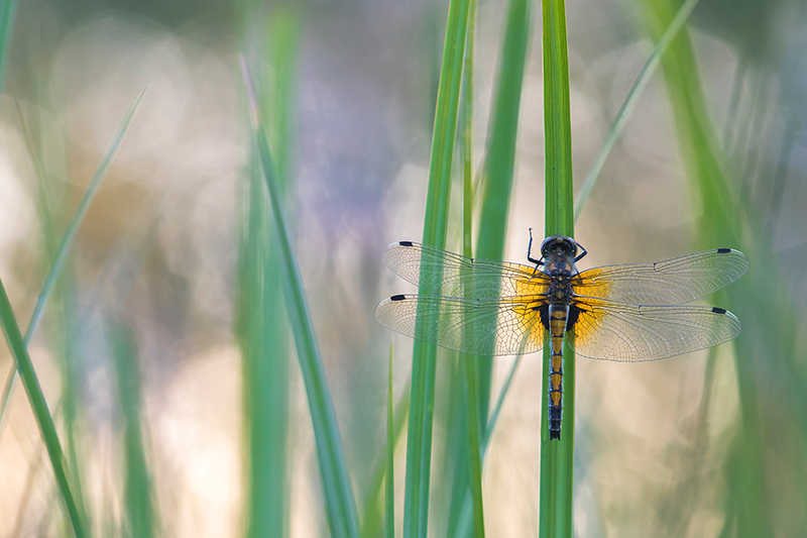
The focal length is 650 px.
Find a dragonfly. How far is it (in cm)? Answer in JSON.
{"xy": [560, 306], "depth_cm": 11.0}
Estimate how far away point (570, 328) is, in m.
0.11
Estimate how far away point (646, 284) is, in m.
0.11
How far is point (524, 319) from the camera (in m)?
0.11
